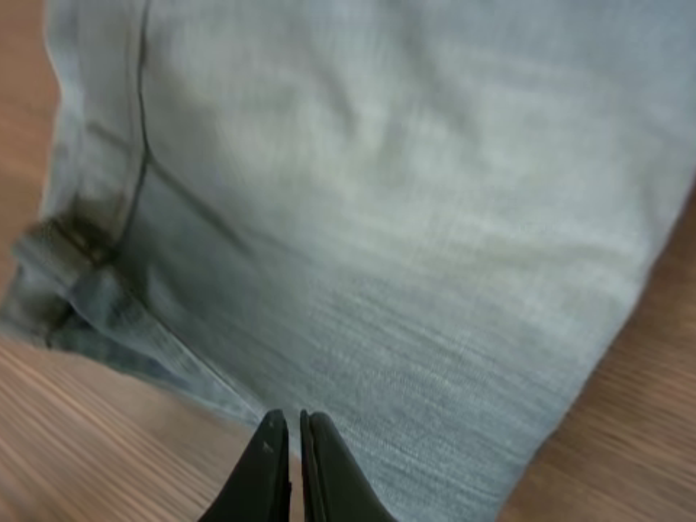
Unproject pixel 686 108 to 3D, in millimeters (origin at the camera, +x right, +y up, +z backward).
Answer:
(128, 58, -189)

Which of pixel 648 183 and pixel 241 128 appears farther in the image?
pixel 241 128

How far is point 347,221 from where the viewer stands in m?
0.240

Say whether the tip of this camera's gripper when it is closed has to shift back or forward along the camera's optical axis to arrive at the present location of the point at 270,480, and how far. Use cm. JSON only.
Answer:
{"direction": "back", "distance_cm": 3.1}

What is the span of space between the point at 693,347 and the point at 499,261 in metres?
0.079

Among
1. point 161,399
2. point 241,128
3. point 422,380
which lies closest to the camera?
point 422,380

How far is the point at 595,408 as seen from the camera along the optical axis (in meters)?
0.210

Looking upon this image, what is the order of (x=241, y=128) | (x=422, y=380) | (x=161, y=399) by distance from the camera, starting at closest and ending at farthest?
(x=422, y=380) → (x=241, y=128) → (x=161, y=399)

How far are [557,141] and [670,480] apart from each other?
0.146 meters

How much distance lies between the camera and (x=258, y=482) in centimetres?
6.3

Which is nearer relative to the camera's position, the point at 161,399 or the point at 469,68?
the point at 469,68

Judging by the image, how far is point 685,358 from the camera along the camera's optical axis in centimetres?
19.9

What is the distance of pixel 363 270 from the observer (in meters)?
0.241

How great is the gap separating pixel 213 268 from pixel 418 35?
16.4 centimetres

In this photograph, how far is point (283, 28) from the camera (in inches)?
9.47

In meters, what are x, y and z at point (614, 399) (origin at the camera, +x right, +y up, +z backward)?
(0.111, -0.058, -0.208)

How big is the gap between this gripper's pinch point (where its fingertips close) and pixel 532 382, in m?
0.154

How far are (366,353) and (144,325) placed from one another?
14.4cm

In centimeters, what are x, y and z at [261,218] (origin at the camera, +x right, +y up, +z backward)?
(-4.8, 2.4, -25.7)

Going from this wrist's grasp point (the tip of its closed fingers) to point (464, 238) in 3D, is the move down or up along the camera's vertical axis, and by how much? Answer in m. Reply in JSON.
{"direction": "up", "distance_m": 0.045}

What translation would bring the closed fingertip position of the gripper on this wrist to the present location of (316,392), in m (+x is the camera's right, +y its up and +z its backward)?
(-0.008, -0.036, -0.159)

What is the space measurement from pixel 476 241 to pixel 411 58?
8.9 centimetres

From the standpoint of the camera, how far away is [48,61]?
0.303 m

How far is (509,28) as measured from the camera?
0.206 m

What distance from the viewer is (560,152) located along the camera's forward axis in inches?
8.09

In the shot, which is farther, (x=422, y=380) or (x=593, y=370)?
(x=422, y=380)

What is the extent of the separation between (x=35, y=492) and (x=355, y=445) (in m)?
0.274
